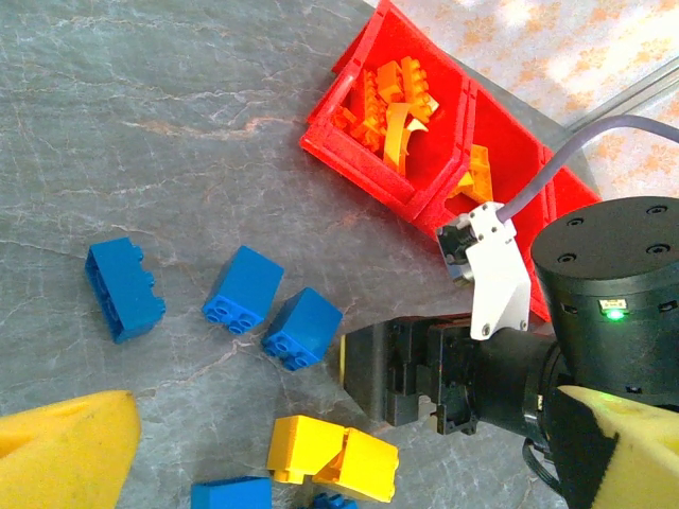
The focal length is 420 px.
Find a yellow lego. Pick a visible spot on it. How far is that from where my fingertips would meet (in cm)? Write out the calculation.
Where the fingertips would meet: pixel (339, 409), depth: about 9.4 cm
Yellow lego: pixel (345, 458), depth: about 24.2 cm
Ahead = object depth - fingertip depth = 24.2 - 9.4 = 14.8 cm
Right of the fingertips: about 0.5 cm
Down from the fingertips: about 8.4 cm
Straight-line distance = sqrt(ahead^2 + right^2 + down^2) = sqrt(14.8^2 + 0.5^2 + 8.4^2) = 17.0 cm
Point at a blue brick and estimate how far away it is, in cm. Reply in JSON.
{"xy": [119, 280], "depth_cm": 21.0}
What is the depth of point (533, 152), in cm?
46.3
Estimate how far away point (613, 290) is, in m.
0.136
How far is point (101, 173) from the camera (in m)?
0.259
